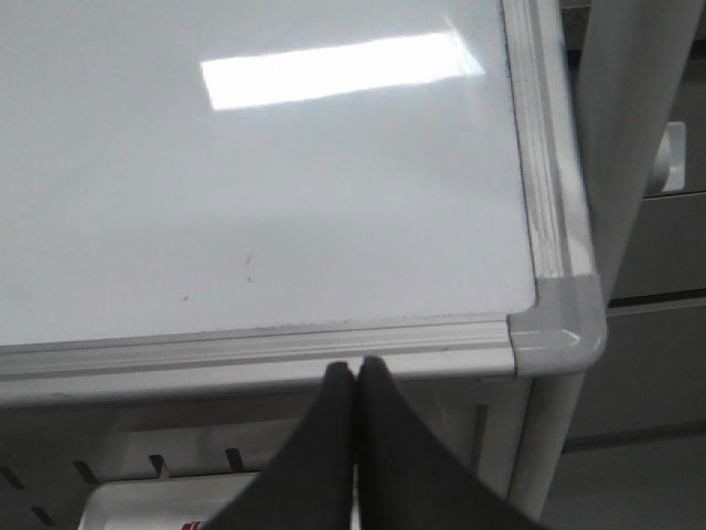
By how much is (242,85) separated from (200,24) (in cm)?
2.9

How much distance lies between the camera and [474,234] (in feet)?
0.621

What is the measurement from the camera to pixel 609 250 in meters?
0.197

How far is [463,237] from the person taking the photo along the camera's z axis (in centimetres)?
18.9

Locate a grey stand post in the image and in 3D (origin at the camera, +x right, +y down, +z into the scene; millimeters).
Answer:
[618,145], at (83, -34, 172)

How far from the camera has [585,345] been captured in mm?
178

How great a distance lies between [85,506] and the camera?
0.974ft

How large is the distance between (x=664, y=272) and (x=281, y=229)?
30.49 inches

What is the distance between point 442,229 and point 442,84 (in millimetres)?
55

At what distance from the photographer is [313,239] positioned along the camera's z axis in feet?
0.622

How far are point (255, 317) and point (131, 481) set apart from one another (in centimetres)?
18.7

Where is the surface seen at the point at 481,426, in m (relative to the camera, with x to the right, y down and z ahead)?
(0.065, 0.091, 0.284)

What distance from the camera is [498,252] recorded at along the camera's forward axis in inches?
7.39

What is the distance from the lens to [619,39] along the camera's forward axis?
15.9 centimetres

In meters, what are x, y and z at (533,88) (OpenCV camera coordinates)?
(0.064, -0.059, 0.196)

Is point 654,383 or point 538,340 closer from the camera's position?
point 538,340

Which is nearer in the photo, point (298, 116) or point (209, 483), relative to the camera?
point (298, 116)
